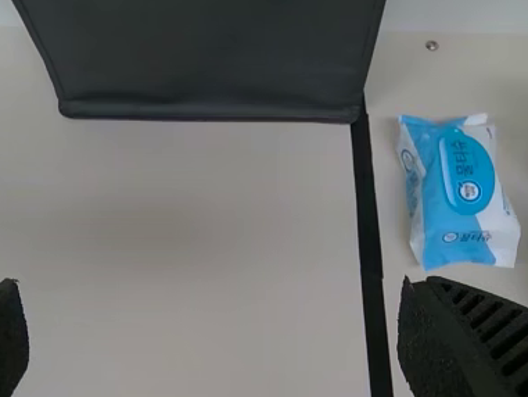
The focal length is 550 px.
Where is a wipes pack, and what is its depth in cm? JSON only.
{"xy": [462, 214], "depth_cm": 43.9}
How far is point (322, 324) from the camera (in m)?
0.46
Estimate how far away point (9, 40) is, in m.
0.58
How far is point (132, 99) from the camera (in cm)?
52.6
